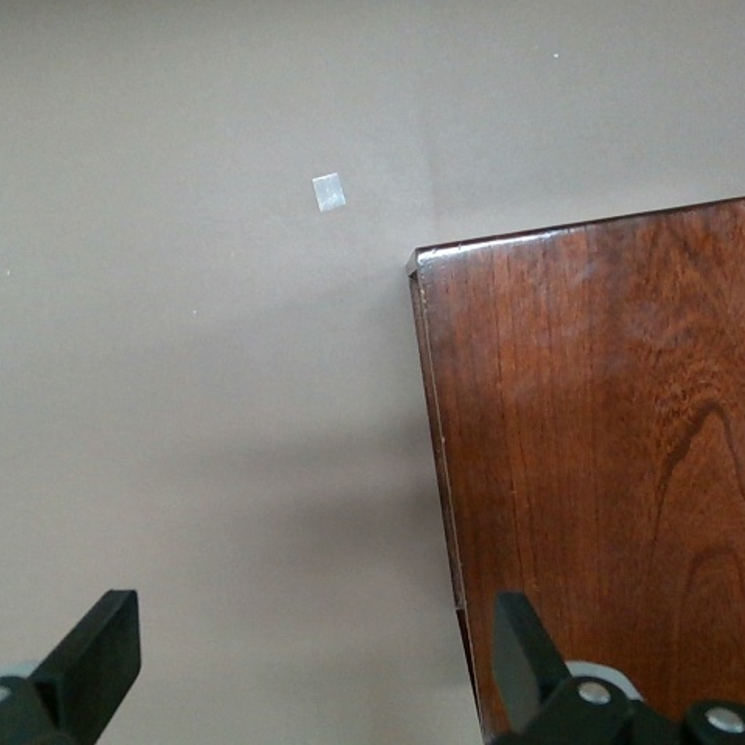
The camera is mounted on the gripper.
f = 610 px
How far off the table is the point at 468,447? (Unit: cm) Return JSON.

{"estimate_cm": 0.0}

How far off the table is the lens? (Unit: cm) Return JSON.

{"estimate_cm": 35.0}

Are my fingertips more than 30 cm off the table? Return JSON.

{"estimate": false}

